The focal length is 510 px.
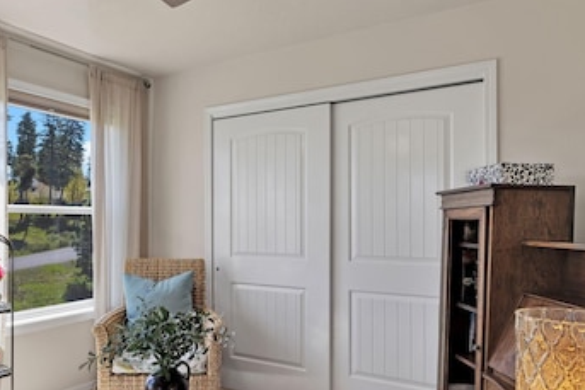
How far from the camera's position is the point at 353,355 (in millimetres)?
3526

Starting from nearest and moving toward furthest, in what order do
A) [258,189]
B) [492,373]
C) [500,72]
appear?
[492,373], [500,72], [258,189]

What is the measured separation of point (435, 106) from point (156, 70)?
85.2 inches

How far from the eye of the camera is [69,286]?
143 inches

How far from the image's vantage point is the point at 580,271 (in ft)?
7.96

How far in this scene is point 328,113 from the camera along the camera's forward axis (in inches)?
143

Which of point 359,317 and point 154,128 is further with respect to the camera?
point 154,128

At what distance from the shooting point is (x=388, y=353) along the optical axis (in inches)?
135

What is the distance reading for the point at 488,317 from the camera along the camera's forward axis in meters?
2.47

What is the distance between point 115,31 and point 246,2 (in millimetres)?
914

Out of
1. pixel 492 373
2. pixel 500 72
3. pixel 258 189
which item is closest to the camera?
pixel 492 373

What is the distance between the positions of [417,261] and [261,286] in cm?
112

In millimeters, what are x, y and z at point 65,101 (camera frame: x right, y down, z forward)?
(-1672, -698, 3572)

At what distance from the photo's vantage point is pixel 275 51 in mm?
3811

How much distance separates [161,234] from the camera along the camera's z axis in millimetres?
4234

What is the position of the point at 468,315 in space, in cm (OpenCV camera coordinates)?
(89, 64, 289)

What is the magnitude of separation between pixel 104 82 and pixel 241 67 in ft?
3.50

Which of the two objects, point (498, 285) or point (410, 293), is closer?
point (498, 285)

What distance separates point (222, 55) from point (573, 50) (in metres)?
2.16

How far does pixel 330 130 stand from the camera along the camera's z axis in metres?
3.62

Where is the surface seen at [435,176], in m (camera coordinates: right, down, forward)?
(0.83, -0.11, 3.33)

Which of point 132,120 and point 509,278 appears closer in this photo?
point 509,278

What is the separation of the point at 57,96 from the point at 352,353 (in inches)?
108
